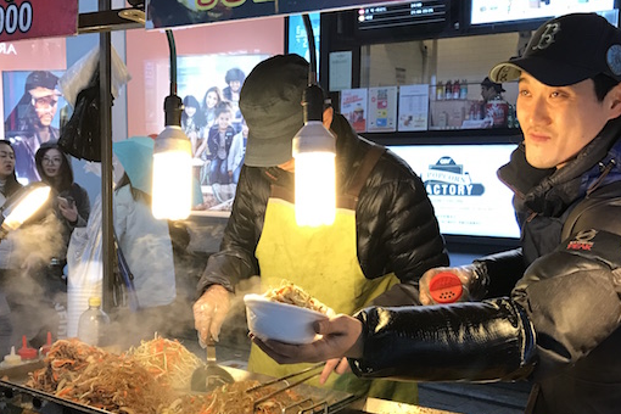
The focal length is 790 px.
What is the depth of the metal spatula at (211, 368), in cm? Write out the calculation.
Endpoints: (211, 344), (211, 391)
Real size ~ 18.9 cm
Size in pixels = 391 - 344 = 47 px
Depth = focal length * real size / size in pixels = 790 * 18.9 / 47 = 317.7 cm
